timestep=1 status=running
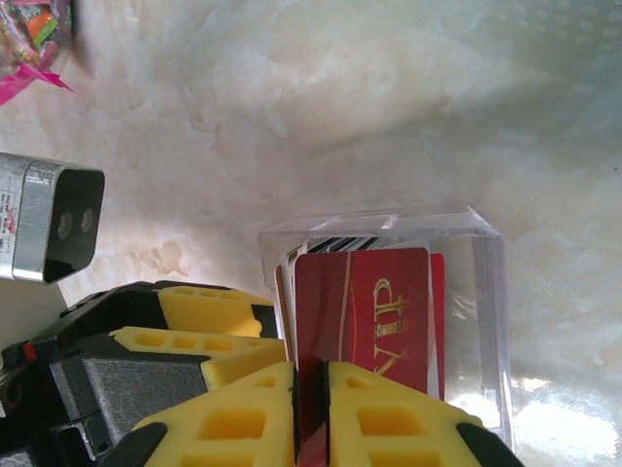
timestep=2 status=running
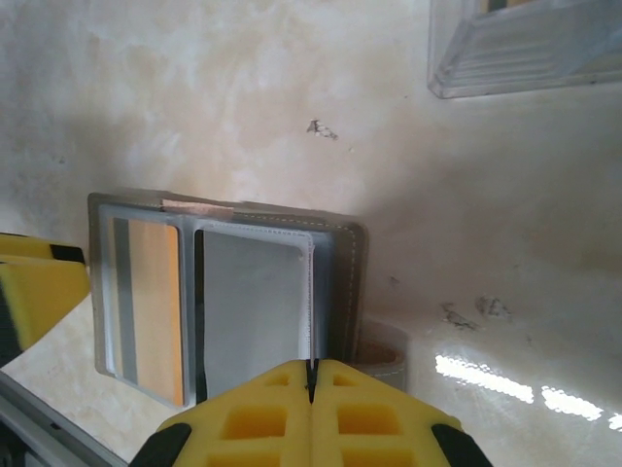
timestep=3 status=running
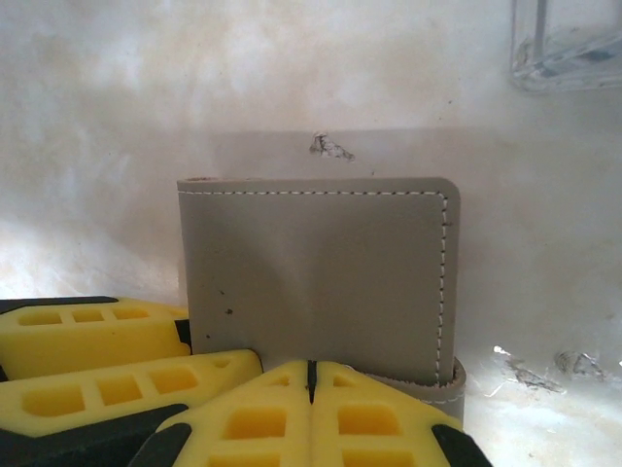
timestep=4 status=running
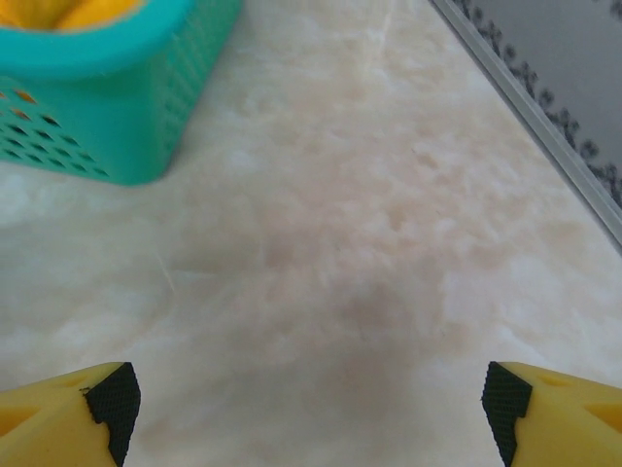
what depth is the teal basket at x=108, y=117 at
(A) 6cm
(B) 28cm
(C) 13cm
C
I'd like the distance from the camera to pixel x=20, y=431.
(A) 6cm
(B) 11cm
A
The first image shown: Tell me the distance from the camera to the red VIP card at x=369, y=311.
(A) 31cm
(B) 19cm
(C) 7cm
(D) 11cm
D
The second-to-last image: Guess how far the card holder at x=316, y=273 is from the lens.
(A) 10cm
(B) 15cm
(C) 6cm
A
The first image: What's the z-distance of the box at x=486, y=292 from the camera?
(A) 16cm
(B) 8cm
A
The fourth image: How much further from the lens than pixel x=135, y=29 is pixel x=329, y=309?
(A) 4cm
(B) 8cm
B
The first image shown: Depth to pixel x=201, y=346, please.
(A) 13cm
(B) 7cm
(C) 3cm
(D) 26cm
A
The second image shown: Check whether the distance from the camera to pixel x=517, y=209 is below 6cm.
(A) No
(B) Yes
A
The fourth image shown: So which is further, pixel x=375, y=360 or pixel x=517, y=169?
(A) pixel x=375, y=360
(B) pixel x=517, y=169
B
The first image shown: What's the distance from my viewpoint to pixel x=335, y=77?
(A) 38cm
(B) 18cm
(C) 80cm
B
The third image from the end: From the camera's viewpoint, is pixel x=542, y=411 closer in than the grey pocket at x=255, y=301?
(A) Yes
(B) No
A
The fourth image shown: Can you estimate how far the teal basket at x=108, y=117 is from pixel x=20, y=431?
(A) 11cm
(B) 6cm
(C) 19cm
A
